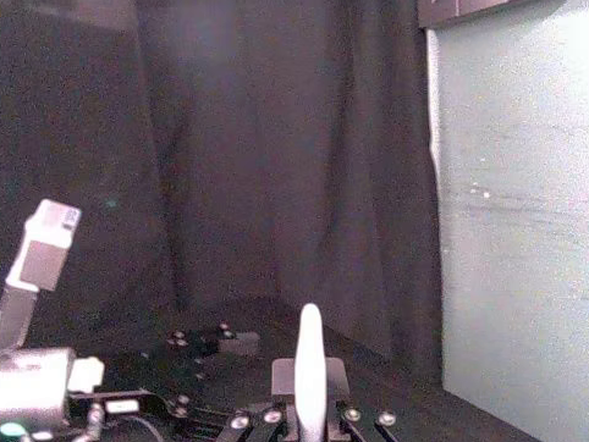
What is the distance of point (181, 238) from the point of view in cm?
80.7

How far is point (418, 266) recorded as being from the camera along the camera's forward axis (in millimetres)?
875

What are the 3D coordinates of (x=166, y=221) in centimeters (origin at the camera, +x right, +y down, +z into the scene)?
(-21.1, 0.1, 78.9)

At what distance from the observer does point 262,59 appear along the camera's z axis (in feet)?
2.59

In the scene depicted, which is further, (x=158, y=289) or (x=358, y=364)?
(x=158, y=289)

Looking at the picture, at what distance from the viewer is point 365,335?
0.92 metres

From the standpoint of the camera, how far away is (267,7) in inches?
30.49

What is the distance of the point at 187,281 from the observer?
0.83 metres

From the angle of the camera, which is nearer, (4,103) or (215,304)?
(4,103)

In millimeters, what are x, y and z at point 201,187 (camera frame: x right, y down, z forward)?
(-157, -57, 802)

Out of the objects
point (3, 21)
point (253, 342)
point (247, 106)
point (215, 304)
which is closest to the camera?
point (253, 342)

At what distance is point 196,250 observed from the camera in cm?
82.5

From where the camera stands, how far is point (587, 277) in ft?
2.28

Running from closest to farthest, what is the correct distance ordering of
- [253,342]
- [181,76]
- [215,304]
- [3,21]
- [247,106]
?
[253,342], [3,21], [181,76], [247,106], [215,304]

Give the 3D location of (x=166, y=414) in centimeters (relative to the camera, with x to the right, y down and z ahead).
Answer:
(-9.3, 14.0, 35.2)

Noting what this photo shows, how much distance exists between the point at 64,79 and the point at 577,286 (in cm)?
79.9

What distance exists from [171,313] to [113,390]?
1.552 feet

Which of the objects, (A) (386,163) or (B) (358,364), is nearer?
(B) (358,364)

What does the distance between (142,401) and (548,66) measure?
678mm

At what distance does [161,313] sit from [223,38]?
1.536 feet

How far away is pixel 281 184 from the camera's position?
0.85m

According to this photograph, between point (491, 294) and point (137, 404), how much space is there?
650 millimetres

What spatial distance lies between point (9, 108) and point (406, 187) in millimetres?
646
